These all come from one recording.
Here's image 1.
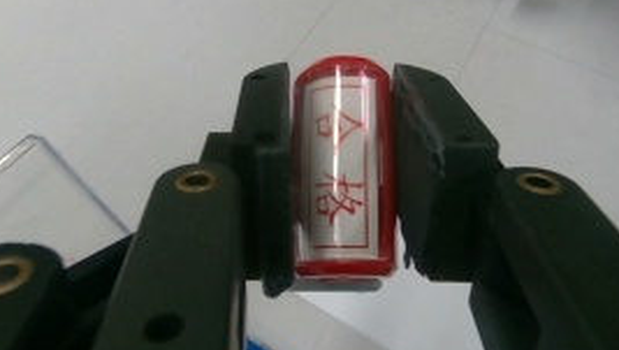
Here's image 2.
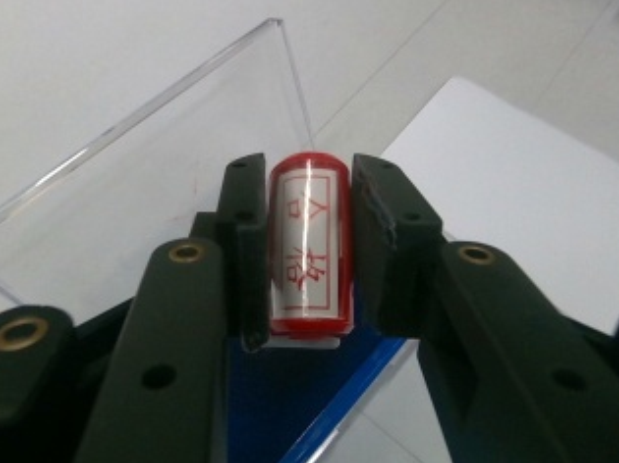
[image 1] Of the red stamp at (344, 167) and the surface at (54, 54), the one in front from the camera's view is the red stamp at (344, 167).
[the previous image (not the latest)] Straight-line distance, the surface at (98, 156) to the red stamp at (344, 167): 19.5cm.
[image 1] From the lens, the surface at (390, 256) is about 10.3cm away.
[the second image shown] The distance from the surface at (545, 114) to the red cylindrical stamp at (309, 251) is 23.7cm.
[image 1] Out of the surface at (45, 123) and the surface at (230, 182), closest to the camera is the surface at (230, 182).
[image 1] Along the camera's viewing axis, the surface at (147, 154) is 26.0cm out.
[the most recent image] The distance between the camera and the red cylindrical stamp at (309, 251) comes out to 10.3cm.
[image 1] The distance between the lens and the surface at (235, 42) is 29.9cm.
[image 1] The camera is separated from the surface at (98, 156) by 25.9cm.
